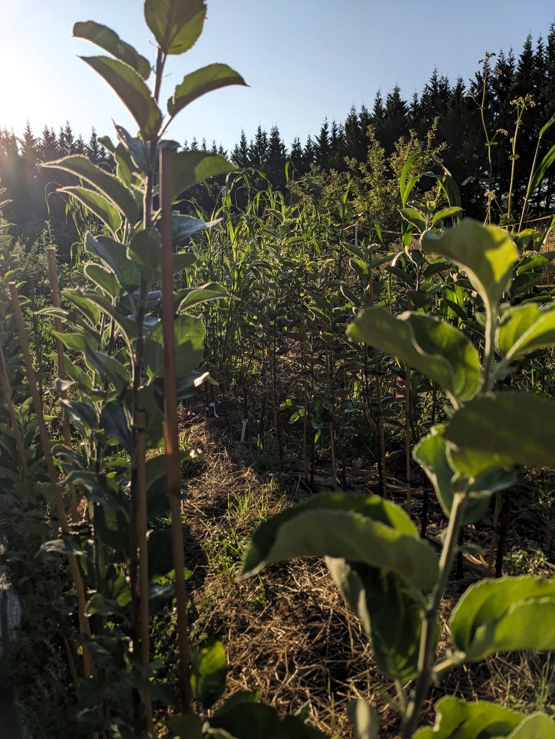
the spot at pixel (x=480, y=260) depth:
13.7 in
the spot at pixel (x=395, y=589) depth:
15.7 in
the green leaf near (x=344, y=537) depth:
13.0 in
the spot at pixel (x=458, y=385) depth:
14.8 in
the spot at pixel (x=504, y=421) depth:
12.6 in
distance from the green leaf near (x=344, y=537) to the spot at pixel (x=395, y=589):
3.5 in
